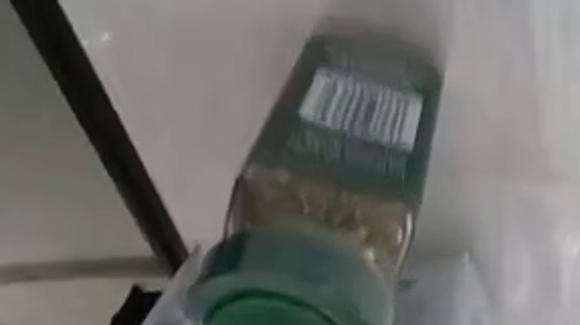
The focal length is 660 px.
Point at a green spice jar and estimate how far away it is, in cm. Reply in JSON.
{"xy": [292, 291], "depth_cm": 13.5}
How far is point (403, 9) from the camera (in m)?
0.20
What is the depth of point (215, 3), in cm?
21.0
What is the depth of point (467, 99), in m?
0.21
